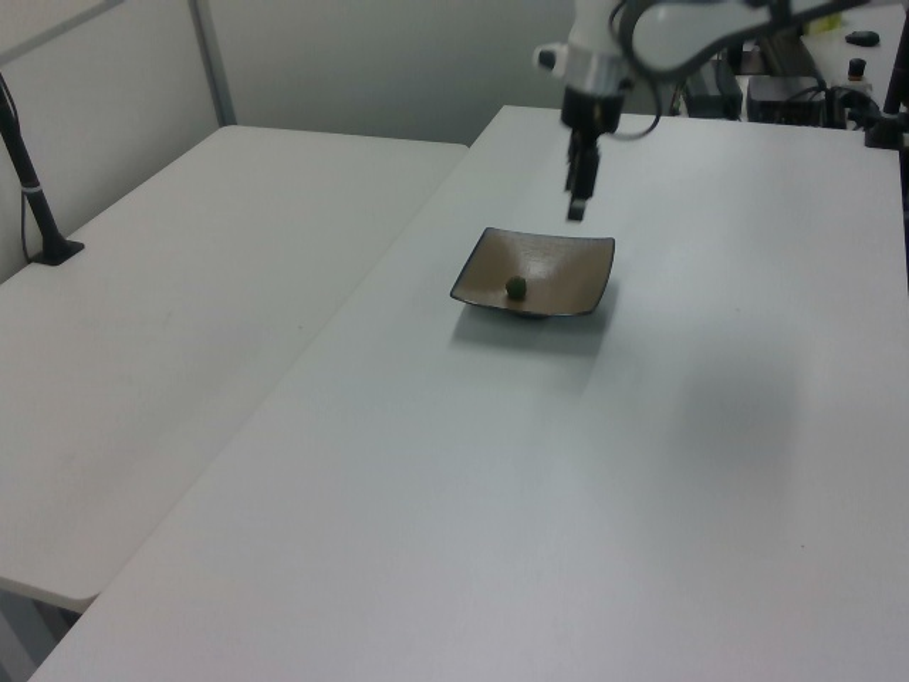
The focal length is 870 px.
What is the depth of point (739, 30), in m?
0.87
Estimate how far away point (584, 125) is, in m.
1.07
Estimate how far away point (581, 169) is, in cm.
106.4
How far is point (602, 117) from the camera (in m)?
1.06
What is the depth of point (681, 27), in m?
0.88
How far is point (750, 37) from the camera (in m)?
0.87
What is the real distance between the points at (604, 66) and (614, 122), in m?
0.08
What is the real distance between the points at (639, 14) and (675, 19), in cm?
3.8
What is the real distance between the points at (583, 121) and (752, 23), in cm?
24.9
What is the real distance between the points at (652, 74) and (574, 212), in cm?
23.1
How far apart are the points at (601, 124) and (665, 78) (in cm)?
14.3
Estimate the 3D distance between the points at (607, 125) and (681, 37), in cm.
19.7
